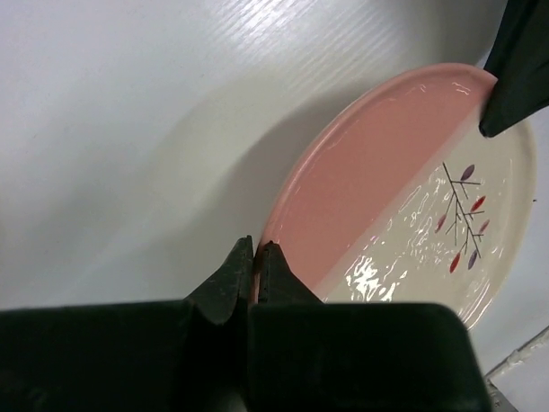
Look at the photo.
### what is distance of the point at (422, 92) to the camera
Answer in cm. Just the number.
16.7

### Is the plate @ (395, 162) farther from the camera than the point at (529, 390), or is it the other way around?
point at (529, 390)

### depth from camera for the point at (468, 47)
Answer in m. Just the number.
0.212

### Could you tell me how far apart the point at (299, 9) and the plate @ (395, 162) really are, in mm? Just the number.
97

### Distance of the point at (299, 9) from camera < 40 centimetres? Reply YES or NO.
YES

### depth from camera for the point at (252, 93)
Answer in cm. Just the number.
19.8

